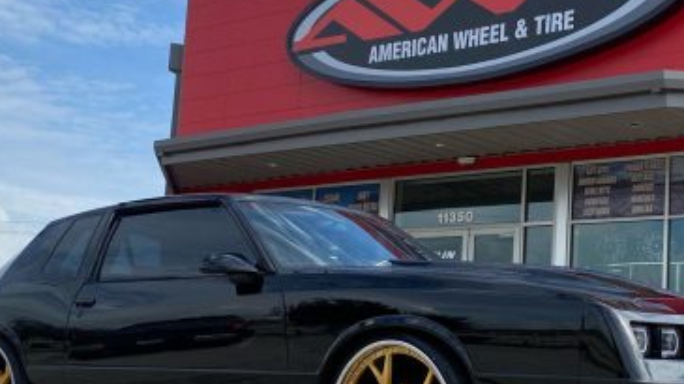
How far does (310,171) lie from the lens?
1773 cm

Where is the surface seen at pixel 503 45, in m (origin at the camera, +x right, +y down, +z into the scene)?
(2.27, -2.06, 15.61)

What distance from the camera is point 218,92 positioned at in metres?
19.7

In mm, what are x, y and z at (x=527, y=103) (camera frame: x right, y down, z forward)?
(2197, -1044, 13097)

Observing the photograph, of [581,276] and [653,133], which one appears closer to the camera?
[581,276]

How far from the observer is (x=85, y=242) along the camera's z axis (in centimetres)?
637

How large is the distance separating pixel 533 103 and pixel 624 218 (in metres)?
2.25

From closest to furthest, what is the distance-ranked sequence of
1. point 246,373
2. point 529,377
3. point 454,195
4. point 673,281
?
point 529,377
point 246,373
point 673,281
point 454,195

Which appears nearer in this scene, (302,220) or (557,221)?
(302,220)

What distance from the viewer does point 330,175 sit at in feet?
58.4

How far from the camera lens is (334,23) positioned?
1792 centimetres

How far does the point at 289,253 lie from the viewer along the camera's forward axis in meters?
5.34

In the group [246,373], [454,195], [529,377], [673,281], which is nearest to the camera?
[529,377]

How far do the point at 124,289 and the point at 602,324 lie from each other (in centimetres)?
271

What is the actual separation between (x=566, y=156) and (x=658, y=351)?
35.5 ft

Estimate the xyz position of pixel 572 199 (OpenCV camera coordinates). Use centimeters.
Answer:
(309, 10, 1474)

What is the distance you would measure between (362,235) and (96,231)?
5.31 ft

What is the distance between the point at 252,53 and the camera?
63.2 feet

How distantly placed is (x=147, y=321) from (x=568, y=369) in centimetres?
231

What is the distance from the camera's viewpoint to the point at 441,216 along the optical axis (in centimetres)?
1623

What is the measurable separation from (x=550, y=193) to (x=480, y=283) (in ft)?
35.3

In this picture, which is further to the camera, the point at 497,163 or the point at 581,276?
the point at 497,163

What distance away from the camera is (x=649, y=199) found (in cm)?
1392
